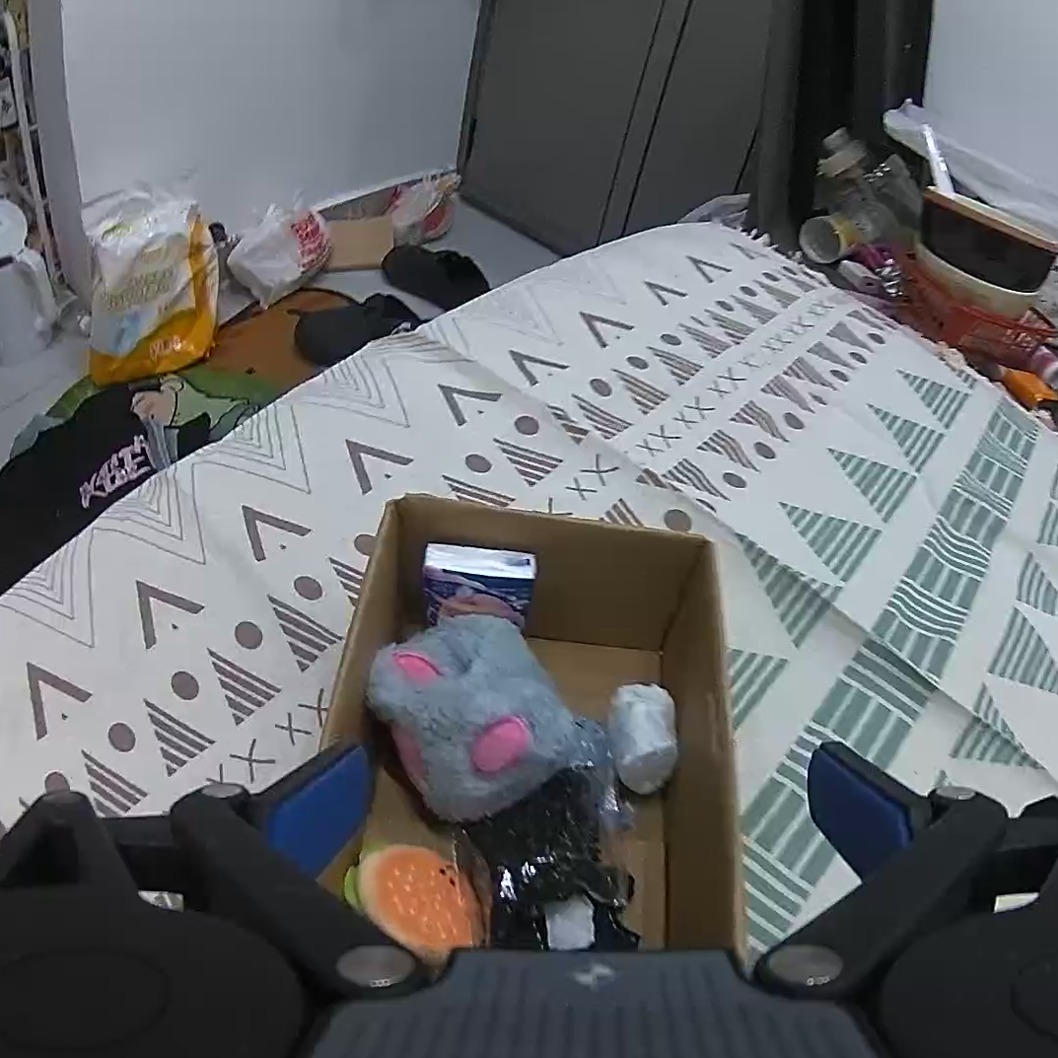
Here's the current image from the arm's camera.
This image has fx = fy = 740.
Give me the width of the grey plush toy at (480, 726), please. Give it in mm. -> around 69 mm
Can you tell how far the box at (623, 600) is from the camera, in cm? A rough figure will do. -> around 37 cm
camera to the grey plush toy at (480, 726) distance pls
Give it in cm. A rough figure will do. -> around 27 cm
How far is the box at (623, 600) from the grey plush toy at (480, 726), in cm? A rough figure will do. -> around 12 cm
